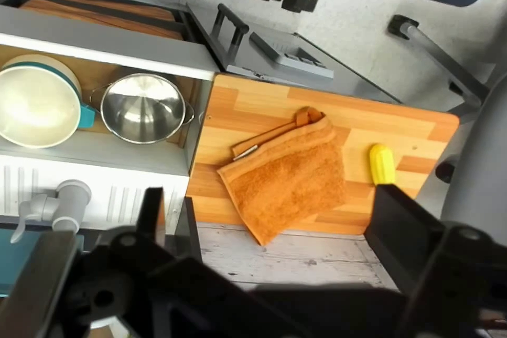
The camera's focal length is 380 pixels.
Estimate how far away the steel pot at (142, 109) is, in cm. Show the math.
Real size ≈ 12.5 cm
Opposite edges: (99, 108), (186, 108)
Size in the image = 186 - 99 = 87 px
Distance from the camera = focal length × real size / size in the image = 380 × 12.5 / 87 = 54.6 cm
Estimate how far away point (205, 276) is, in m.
0.090
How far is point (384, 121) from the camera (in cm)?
57.4
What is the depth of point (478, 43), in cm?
120.0
